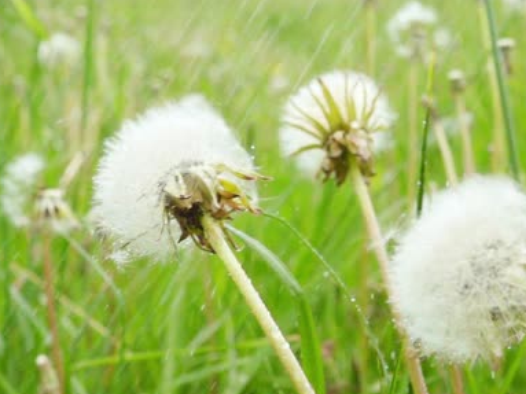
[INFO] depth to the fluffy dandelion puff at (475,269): 28.7 cm
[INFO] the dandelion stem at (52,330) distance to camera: 43.0 cm
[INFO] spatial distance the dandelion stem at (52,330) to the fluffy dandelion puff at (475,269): 19.8 cm
